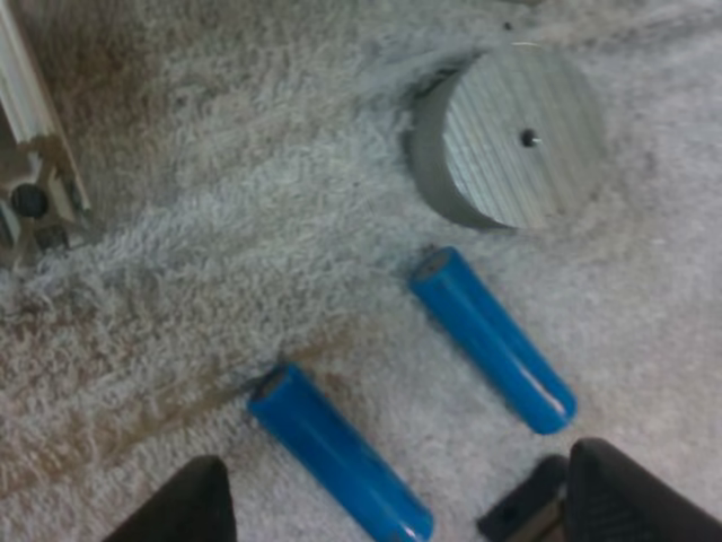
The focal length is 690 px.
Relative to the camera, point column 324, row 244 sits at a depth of 20.1 cm.
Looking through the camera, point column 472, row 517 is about 22.2 cm away.
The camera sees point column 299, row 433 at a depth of 18.7 cm.
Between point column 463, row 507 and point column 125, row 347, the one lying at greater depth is point column 463, row 507.
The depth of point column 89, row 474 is 18.5 cm.
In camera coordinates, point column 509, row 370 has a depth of 20.6 cm.
